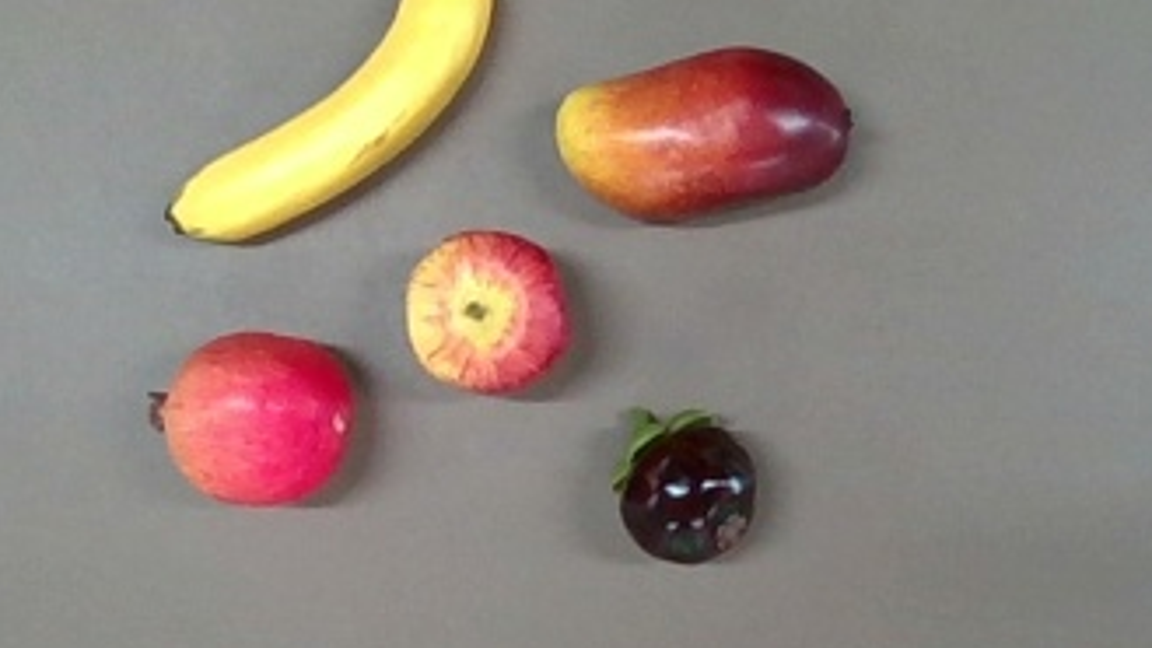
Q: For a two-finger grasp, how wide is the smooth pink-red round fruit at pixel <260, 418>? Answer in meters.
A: 0.08 meters or so.
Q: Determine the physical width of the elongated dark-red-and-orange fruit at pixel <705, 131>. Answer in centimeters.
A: Around 7 centimeters across.
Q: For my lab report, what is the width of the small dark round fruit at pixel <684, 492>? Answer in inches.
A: My estimate is 2 inches.
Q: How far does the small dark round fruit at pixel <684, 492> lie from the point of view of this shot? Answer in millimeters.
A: Somewhere near 567 millimeters.
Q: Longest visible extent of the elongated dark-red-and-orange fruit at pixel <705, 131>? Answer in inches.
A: Looks like 5 inches.
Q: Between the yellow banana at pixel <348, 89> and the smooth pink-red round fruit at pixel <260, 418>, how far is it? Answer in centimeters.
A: Roughly 15 centimeters in a straight line.
